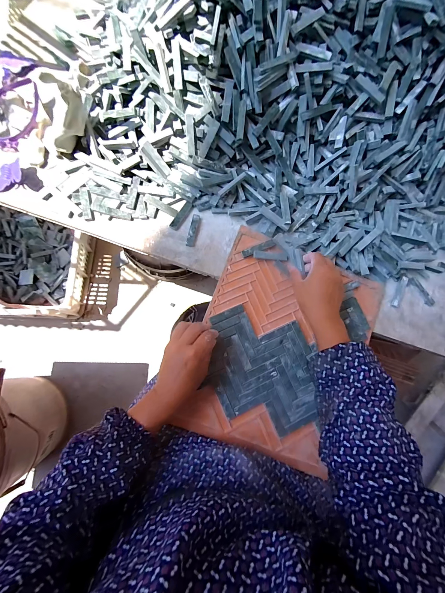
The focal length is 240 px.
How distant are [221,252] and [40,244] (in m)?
0.638

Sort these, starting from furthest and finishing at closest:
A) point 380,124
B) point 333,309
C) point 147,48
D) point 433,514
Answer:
point 380,124 → point 147,48 → point 333,309 → point 433,514

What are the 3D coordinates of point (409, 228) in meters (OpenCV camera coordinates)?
(0.377, -0.137, 0.487)

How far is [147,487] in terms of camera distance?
0.337m

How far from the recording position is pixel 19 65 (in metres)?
0.441

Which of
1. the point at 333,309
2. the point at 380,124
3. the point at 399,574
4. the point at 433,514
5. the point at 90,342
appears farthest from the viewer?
the point at 90,342

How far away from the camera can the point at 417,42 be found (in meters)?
0.406

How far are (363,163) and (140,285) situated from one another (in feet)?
2.410

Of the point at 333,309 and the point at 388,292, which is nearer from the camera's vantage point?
the point at 333,309

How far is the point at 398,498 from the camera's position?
250 millimetres

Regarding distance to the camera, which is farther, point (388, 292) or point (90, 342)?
point (90, 342)

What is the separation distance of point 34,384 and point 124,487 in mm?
510

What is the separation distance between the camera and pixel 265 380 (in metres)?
0.411

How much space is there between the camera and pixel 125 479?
298 millimetres

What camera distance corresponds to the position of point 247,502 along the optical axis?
10.91 inches

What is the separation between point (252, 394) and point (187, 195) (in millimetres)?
374

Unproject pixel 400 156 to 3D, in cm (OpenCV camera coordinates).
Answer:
(33.7, -26.6, 45.6)

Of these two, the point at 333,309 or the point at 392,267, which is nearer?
the point at 333,309

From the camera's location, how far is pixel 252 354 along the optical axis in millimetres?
416

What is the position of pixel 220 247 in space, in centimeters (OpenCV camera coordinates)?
(-0.3, -9.1, 45.0)

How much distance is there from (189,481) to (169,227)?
0.402 m

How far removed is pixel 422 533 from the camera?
0.719 ft

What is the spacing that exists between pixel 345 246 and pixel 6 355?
3.103ft
